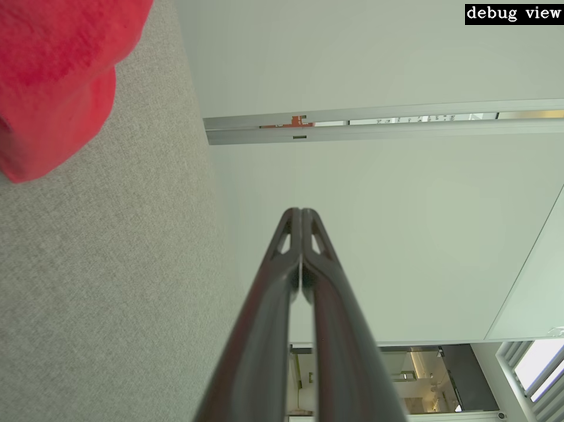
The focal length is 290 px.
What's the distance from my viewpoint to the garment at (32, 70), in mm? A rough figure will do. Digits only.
96
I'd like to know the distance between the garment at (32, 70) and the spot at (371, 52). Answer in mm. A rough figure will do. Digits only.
667
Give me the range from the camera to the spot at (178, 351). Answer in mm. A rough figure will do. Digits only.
298
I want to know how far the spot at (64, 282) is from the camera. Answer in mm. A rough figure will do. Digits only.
172
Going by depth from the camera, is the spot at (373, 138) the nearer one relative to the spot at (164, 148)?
no
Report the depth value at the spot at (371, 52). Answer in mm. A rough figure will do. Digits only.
615
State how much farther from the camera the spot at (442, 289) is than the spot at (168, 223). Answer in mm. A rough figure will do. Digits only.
740
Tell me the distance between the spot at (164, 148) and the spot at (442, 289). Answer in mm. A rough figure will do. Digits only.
1079
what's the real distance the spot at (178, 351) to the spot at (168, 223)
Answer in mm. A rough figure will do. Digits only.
132
